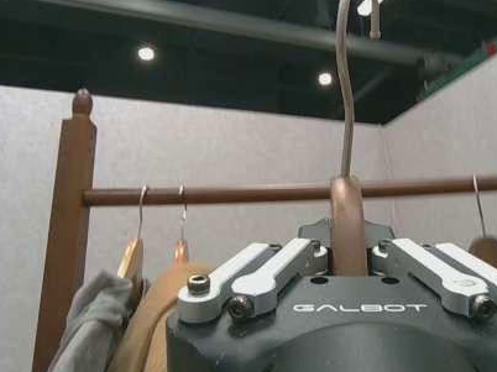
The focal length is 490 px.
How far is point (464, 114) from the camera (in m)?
2.21
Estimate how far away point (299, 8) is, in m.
5.09
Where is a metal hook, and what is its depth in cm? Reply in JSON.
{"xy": [475, 184], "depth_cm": 68.3}
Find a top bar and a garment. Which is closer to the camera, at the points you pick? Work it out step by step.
Top bar: pixel (230, 194), depth: about 64.2 cm
Garment: pixel (98, 312), depth: about 47.5 cm
Compare the depths: 47.5 < 64.2
Answer: garment
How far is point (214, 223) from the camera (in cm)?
217.7
